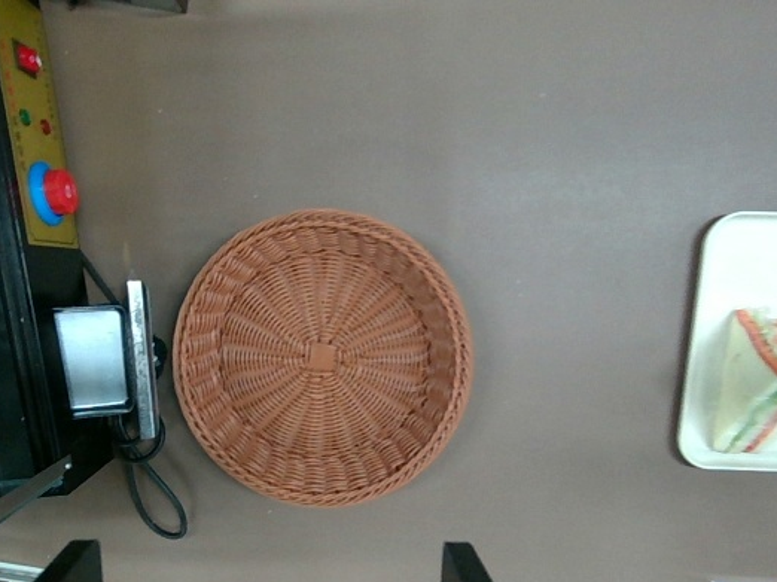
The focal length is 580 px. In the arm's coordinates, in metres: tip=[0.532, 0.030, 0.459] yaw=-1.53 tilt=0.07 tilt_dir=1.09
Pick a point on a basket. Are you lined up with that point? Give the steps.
Basket: at (323, 356)
Where the gripper would land: (333, 360)
Offset right in the image ≈ -0.010 m
Offset up in the image ≈ 0.004 m
Image right, in the arm's axes = (cos(yaw), sin(yaw)) = (cos(-1.53), sin(-1.53)) = (0.041, -0.999)
Image up, in the arm's axes = (-sin(yaw), cos(yaw)) = (0.999, 0.041)
Move = offset right × image right + offset up × image up = -0.010 × (0.041, -0.999) + 0.004 × (0.999, 0.041) = (0.004, 0.010) m
Goal = tip + move = (0.532, 0.030) + (0.004, 0.010) = (0.536, 0.040) m
Distance to move = √(0.004² + 0.010²) = 0.011 m
Lined up (within 0.02 m)? 0.011 < 0.02, so yes
